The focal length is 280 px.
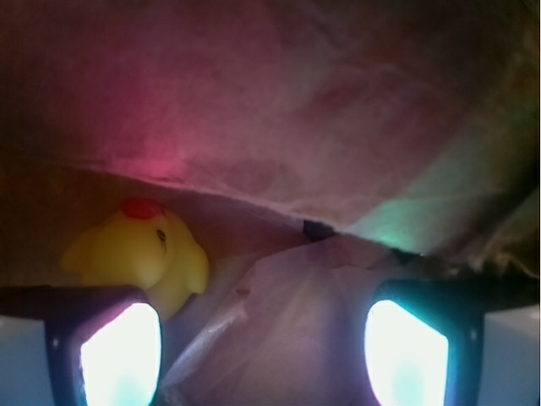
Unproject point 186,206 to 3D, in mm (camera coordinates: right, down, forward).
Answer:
(-22, 0, 86)

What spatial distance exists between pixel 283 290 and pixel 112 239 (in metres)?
0.05

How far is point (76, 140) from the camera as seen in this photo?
7.5 centimetres

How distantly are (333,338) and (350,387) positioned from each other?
14 millimetres

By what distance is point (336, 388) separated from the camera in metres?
0.07

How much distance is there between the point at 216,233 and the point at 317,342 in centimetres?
4.3

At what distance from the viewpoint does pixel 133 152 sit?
79 millimetres

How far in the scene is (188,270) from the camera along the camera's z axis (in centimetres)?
7.7

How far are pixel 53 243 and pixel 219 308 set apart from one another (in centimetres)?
4.9

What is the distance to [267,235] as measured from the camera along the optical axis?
88 mm

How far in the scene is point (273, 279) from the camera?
0.269 feet

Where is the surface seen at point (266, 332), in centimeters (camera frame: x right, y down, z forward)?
(0.3, 3.5, 7.7)

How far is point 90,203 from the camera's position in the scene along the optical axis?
0.08m

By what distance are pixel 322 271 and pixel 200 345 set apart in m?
0.04

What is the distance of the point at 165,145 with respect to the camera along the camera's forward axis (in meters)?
0.08

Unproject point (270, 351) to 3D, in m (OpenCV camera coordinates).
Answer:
(0.004, 0.039, 0.075)

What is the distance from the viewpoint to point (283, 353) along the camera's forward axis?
76mm
